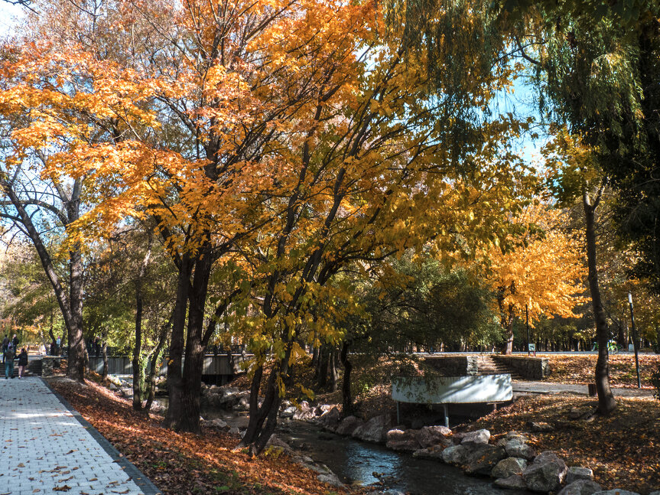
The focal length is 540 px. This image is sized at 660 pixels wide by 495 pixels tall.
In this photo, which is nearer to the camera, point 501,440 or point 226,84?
point 226,84

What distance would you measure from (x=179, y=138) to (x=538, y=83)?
378 inches

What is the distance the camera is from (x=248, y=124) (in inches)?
400

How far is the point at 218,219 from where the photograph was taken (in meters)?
9.17

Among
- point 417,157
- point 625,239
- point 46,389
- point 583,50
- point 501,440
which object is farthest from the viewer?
point 46,389

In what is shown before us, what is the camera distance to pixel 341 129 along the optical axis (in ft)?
34.1

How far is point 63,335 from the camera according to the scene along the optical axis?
4175cm

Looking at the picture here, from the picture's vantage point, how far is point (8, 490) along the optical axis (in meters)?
6.21

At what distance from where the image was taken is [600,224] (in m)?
20.5

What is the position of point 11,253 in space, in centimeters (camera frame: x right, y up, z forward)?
(-1470, -28, 2444)

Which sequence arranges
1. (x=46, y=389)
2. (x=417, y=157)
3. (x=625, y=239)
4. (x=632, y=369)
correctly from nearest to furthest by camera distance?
(x=417, y=157), (x=625, y=239), (x=46, y=389), (x=632, y=369)

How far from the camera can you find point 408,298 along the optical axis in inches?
761

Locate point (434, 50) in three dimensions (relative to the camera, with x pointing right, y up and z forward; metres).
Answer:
(1.58, 2.99, 8.10)

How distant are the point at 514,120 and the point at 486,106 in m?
0.61

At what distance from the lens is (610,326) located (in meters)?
42.0

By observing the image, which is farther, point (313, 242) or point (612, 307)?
point (612, 307)

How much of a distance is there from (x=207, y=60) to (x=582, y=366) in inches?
812

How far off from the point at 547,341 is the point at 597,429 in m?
38.8

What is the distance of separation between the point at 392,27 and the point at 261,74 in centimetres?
360

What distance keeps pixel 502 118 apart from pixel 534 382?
17.2 m

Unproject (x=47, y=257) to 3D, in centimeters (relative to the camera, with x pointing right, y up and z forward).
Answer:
(-946, -33, 1772)

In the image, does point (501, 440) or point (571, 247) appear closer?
point (501, 440)

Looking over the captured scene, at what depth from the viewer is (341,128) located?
34.5ft
